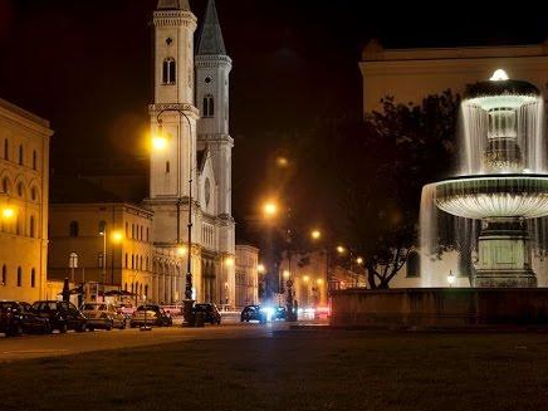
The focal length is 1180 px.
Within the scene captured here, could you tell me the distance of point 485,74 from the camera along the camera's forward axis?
7341 centimetres

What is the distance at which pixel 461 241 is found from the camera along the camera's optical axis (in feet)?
168

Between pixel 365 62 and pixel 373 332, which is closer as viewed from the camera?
pixel 373 332

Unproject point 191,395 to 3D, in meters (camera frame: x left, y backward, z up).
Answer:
(0.81, -11.66, -1.87)

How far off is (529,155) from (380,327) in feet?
50.3

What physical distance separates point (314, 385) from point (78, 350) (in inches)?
561

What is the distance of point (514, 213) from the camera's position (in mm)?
29906

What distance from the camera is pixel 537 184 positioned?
29.0 meters

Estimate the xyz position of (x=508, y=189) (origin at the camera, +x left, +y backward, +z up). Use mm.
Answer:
(-5777, -28867, 402)

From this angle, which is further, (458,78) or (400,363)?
(458,78)

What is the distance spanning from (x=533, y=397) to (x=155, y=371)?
572 centimetres

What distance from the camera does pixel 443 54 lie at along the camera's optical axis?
73.7m

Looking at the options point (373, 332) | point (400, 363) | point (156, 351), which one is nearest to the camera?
point (400, 363)

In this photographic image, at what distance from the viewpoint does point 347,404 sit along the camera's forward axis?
1073 centimetres

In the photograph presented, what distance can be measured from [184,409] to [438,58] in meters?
65.1

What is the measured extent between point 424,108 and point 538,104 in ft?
65.2

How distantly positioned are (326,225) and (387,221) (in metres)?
3.05

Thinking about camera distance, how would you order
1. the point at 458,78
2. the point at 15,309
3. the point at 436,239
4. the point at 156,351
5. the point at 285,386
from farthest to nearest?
the point at 458,78 > the point at 436,239 > the point at 15,309 > the point at 156,351 > the point at 285,386

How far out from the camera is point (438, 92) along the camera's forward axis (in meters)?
73.0

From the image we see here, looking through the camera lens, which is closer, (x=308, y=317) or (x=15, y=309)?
(x=15, y=309)

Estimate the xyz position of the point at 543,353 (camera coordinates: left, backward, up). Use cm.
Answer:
(-413, -1800, -227)

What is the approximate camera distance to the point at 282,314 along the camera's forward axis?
240ft

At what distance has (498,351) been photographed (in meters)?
18.6
